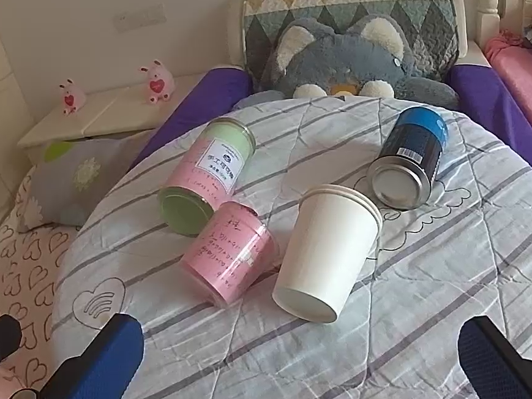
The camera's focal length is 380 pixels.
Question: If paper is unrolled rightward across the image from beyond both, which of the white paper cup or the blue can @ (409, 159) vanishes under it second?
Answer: The blue can

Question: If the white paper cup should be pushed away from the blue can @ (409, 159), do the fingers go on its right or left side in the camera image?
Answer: Right

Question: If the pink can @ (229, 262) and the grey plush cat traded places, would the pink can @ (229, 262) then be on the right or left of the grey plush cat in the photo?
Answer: Right

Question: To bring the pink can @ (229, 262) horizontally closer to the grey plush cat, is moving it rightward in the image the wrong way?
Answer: No

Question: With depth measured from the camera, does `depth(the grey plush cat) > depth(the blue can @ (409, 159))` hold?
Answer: Yes

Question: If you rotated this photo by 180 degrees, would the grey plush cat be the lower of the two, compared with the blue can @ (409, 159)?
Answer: Yes

